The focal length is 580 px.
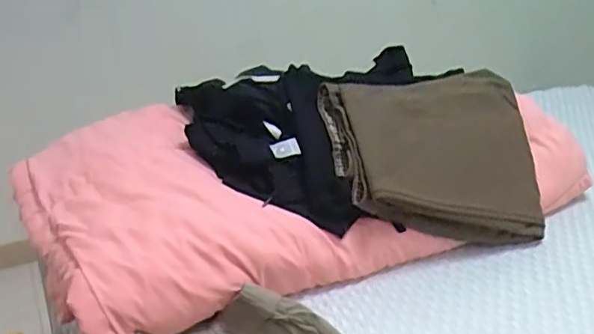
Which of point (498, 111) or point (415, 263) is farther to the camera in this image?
point (498, 111)

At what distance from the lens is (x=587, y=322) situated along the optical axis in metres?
0.713

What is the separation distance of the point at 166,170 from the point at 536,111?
60.4 cm

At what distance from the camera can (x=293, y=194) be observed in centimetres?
80.4

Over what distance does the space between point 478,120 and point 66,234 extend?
0.630 meters

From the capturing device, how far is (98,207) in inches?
29.45

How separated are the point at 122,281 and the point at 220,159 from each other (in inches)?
10.87

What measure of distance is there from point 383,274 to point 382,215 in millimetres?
85

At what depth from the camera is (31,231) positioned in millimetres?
790

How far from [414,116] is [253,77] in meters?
0.293

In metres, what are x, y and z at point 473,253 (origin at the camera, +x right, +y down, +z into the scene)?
(0.255, 0.125, 0.838)

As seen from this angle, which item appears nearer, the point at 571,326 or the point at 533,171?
the point at 571,326

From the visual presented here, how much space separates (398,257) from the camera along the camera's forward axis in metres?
0.798

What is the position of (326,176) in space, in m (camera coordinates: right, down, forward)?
(0.041, 0.013, 0.796)

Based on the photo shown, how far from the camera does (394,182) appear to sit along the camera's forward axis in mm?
740

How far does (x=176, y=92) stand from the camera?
1.123 m

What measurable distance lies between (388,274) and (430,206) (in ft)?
0.357

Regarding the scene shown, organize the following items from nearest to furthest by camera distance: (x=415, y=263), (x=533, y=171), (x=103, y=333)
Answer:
(x=103, y=333) < (x=415, y=263) < (x=533, y=171)

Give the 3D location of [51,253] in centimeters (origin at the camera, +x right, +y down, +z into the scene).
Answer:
(-30.0, 10.6, 70.8)

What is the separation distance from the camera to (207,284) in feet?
2.202

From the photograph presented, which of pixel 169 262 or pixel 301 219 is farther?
pixel 301 219

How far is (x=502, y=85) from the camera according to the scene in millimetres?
952

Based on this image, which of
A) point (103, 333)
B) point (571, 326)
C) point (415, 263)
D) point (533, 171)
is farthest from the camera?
point (533, 171)
